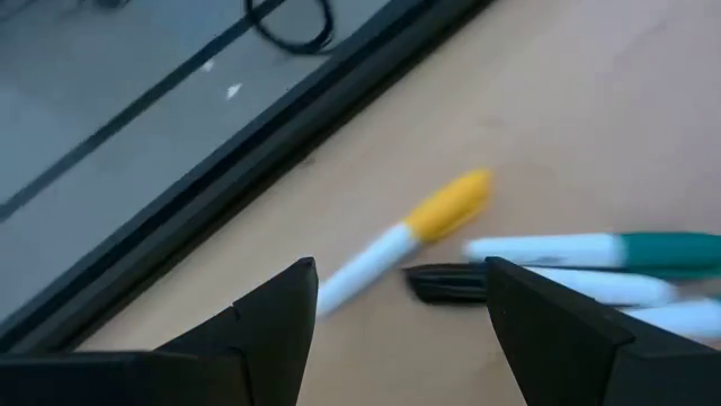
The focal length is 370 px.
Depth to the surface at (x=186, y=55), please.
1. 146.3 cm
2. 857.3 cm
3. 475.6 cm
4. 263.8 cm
1
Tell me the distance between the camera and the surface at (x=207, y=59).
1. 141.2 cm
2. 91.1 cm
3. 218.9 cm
1
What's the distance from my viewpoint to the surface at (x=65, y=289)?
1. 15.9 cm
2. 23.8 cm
1
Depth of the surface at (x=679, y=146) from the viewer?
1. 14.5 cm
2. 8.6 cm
1
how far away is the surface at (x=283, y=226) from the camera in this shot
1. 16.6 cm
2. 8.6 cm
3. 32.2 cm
1
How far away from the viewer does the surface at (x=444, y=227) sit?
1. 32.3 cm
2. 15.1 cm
2
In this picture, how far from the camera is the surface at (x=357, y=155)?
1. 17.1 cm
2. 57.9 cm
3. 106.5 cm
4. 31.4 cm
1
